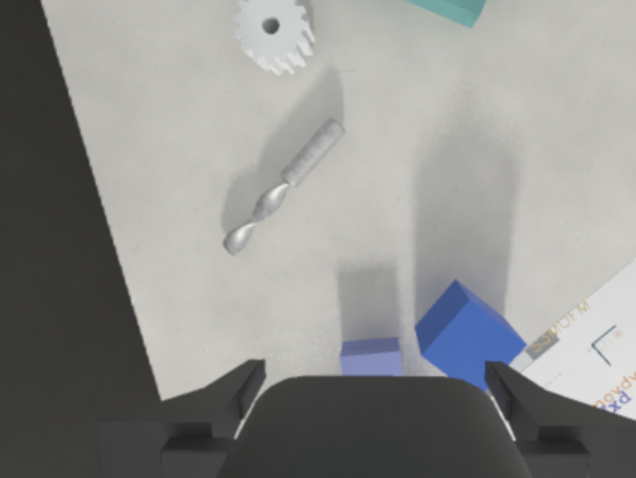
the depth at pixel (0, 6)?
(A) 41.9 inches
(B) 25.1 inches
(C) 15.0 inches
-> (B) 25.1 inches
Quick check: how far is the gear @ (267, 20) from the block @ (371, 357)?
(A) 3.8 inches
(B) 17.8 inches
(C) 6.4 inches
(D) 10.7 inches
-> (C) 6.4 inches
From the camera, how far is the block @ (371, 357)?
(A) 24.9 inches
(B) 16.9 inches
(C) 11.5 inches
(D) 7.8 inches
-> (D) 7.8 inches
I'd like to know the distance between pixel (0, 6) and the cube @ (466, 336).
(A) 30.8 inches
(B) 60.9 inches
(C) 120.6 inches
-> (A) 30.8 inches
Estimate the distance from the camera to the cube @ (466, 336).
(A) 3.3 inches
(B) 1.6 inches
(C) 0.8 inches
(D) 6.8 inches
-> (D) 6.8 inches
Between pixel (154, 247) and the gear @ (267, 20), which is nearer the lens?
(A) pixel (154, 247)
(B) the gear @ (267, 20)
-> (B) the gear @ (267, 20)
